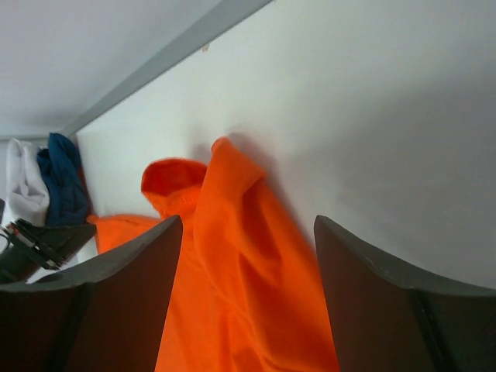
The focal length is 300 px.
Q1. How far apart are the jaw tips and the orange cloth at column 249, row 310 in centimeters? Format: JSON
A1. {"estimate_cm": 8.6}

